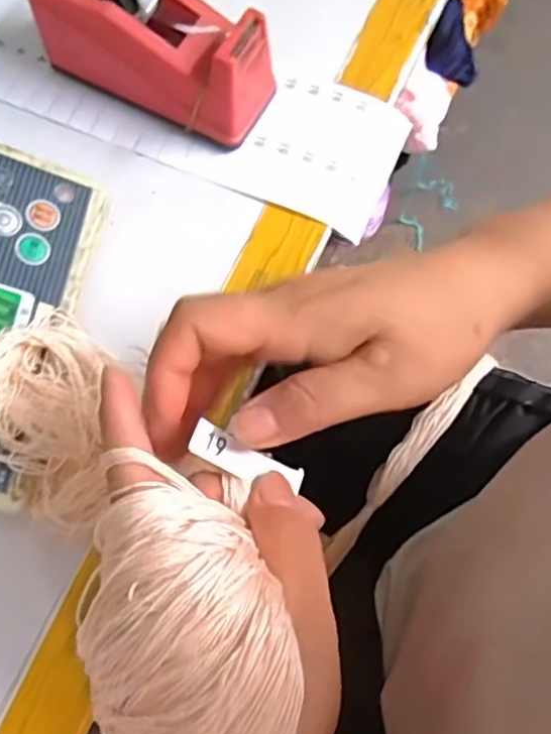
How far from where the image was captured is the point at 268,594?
203 mm

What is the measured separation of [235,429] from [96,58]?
30.8cm

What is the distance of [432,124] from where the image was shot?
93.5 cm

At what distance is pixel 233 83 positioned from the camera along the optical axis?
1.284 ft

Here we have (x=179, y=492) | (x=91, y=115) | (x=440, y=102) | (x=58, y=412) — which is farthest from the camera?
(x=440, y=102)

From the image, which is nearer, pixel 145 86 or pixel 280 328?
pixel 280 328

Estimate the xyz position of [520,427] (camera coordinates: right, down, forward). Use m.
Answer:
(0.179, 0.046, 0.487)

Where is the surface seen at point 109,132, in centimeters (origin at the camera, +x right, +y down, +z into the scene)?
(-11.3, -15.9, 44.3)

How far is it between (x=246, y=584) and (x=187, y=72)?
0.319 metres

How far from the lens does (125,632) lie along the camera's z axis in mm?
196

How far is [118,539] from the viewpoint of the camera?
208 millimetres

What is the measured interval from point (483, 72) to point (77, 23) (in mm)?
1062

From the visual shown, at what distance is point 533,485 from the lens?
28.8 cm

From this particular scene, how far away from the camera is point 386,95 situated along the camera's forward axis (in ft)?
1.495

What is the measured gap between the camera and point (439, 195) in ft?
3.953

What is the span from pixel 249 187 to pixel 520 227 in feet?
0.652

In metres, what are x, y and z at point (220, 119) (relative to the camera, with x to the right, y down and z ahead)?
(-0.035, -0.155, 0.416)

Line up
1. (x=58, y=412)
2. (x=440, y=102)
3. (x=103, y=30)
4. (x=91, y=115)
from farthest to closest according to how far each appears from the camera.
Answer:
(x=440, y=102), (x=91, y=115), (x=103, y=30), (x=58, y=412)

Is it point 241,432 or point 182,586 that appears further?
point 241,432

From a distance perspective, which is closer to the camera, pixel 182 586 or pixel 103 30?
pixel 182 586

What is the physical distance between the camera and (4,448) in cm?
32.8

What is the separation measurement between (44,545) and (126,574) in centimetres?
16.1
